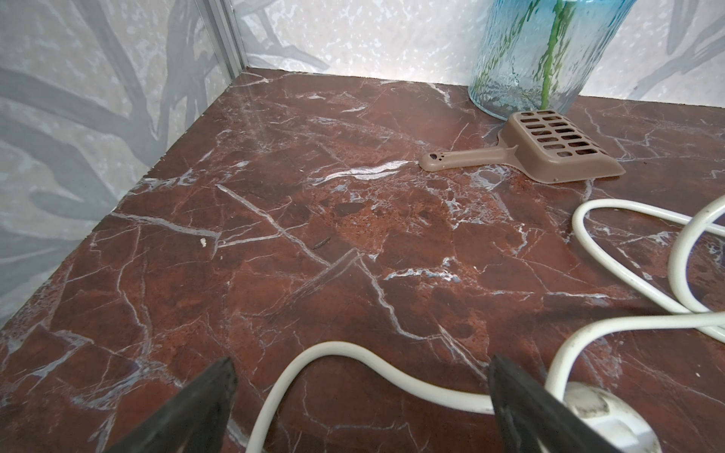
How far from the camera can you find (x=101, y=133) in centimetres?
25.0

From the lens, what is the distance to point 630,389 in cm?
14.8

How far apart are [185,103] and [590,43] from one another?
0.468m

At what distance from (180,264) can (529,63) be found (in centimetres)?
36.7

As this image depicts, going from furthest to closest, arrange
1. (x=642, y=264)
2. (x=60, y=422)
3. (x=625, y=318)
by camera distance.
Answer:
1. (x=642, y=264)
2. (x=625, y=318)
3. (x=60, y=422)

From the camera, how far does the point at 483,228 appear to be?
21.4cm

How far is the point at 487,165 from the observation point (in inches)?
10.19

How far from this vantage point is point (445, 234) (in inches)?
8.29

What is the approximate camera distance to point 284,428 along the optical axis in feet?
0.450

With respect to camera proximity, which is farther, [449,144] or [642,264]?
[449,144]

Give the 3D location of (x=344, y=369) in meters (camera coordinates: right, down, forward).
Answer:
(-0.010, 0.082, 0.154)

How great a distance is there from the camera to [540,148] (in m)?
0.237

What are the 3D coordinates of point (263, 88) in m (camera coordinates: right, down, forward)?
(-0.134, -0.177, 0.349)

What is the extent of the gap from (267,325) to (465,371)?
0.419 feet

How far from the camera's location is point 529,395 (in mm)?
68

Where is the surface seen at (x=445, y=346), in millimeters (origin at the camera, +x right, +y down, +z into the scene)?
(53, 72, 161)

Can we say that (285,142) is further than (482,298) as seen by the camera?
Yes

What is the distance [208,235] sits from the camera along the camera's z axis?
0.688 feet

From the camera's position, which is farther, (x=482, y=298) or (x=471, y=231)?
(x=471, y=231)

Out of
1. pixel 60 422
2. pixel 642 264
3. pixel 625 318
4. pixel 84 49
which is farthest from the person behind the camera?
pixel 84 49

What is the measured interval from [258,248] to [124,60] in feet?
0.811

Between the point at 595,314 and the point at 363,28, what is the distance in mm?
396

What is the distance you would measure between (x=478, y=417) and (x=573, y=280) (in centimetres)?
12.0
